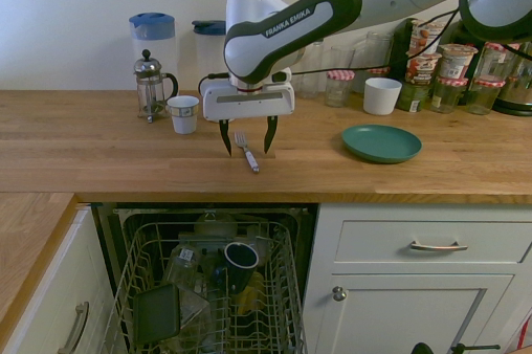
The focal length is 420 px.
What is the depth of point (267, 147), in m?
0.974
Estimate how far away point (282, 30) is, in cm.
62.9
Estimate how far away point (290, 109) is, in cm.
90.6
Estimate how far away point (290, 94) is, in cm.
87.9
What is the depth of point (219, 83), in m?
0.870
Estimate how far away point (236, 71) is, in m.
0.711
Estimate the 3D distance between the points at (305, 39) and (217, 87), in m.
0.283
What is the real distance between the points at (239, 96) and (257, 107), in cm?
4.5
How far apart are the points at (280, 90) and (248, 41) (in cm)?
22.2
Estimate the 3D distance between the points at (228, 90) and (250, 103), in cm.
5.6
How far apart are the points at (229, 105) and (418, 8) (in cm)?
41.6
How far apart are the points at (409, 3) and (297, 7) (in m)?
0.150
